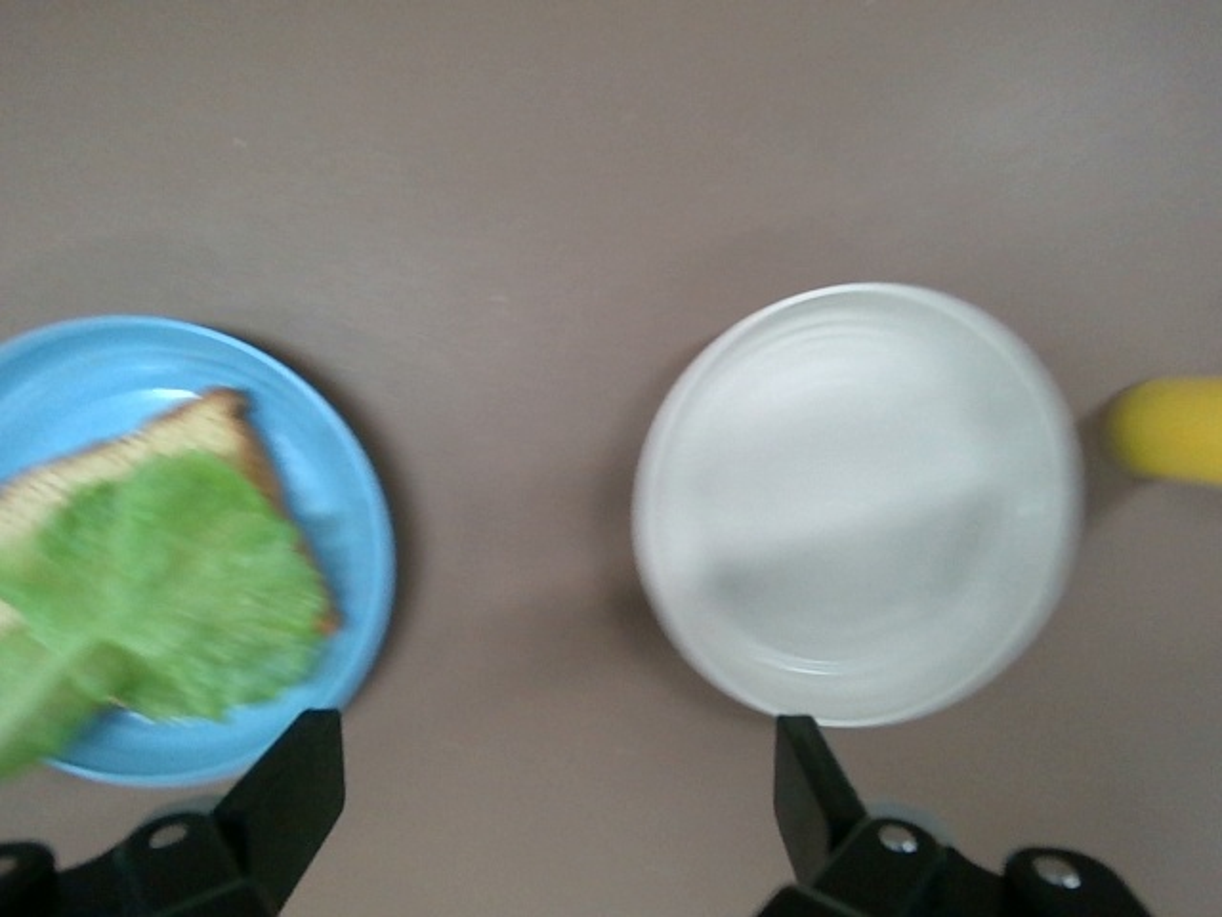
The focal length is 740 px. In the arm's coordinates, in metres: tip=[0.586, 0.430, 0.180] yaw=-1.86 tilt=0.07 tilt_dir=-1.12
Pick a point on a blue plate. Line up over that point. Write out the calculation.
Blue plate: pixel (86, 381)
Going straight down, the gripper lands at: (569, 566)
Error right in the picture ≈ -0.200 m
Error up in the picture ≈ 0.087 m
Picture right, in the arm's axes = (cos(yaw), sin(yaw)) = (cos(-1.86), sin(-1.86)) = (-0.285, -0.958)
Picture up, in the arm's axes = (-sin(yaw), cos(yaw)) = (0.958, -0.285)
Move = error right · picture right + error up · picture up = -0.200 · (-0.285, -0.958) + 0.087 · (0.958, -0.285) = (0.140, 0.167) m
New position = tip + move = (0.586, 0.430) + (0.140, 0.167) = (0.726, 0.597) m
Distance to move = √(0.140² + 0.167²) = 0.218 m
Lined up before the move (within 0.02 m)? 0.218 ≥ 0.02, so no
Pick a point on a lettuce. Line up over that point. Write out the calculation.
Lettuce: pixel (167, 597)
Going straight down, the gripper lands at: (569, 566)
Error right in the picture ≈ -0.158 m
Error up in the picture ≈ 0.001 m
Picture right, in the arm's axes = (cos(yaw), sin(yaw)) = (cos(-1.86), sin(-1.86)) = (-0.285, -0.958)
Picture up, in the arm's axes = (-sin(yaw), cos(yaw)) = (0.958, -0.285)
Move = error right · picture right + error up · picture up = -0.158 · (-0.285, -0.958) + 0.001 · (0.958, -0.285) = (0.046, 0.151) m
New position = tip + move = (0.586, 0.430) + (0.046, 0.151) = (0.632, 0.581) m
Distance to move = √(0.046² + 0.151²) = 0.158 m
Lined up before the move (within 0.02 m)? 0.158 ≥ 0.02, so no
